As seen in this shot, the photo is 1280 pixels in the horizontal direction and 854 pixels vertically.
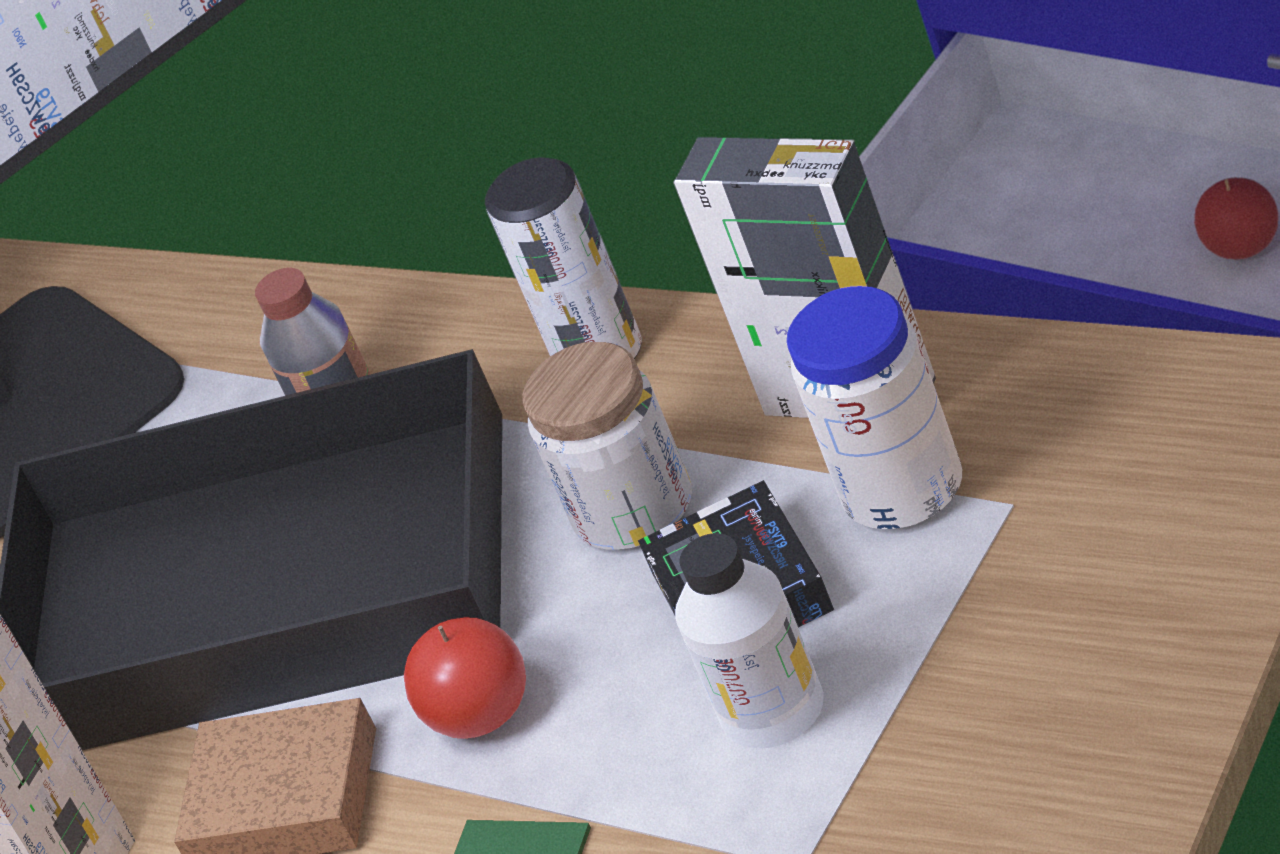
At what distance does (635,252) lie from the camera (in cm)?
357.2

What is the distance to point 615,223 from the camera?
3.612 metres

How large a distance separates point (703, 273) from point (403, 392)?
132.9 centimetres

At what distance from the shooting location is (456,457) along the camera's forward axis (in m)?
2.208

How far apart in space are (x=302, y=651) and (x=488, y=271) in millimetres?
1559

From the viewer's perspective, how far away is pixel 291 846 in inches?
79.32

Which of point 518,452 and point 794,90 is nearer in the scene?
point 518,452

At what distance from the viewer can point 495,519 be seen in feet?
7.051

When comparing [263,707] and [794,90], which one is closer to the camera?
[263,707]

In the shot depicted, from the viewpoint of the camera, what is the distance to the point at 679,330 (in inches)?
88.06

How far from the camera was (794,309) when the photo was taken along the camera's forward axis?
82.12 inches

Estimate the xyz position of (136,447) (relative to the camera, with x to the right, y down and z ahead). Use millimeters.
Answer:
(-292, 12, 2235)

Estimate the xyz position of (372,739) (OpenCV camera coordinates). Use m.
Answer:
(-0.143, 0.167, 2.063)

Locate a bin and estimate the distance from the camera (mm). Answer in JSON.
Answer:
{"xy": [256, 549], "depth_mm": 2204}

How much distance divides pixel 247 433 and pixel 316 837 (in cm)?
31.1

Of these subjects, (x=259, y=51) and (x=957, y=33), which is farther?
(x=259, y=51)

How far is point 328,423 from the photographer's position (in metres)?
2.226

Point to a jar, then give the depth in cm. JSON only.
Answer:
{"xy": [873, 407], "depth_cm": 199.5}

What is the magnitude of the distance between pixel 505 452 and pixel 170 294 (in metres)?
0.315
